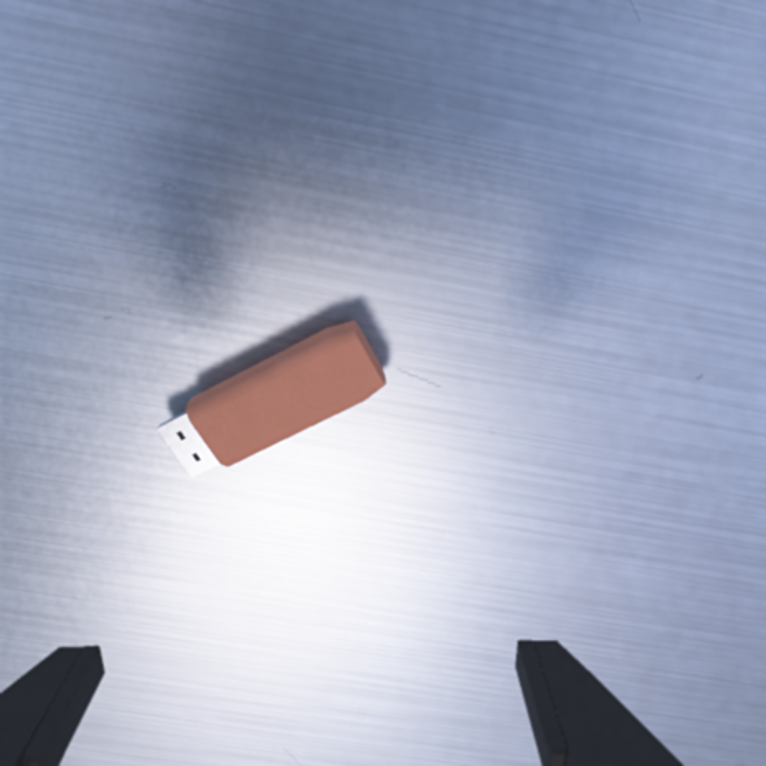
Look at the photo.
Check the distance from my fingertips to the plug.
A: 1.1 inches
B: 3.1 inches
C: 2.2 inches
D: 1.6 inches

C

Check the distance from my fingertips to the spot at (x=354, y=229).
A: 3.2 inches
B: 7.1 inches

A

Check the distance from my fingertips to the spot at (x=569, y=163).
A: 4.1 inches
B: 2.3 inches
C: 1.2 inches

A

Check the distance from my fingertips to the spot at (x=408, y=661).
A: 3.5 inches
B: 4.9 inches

A

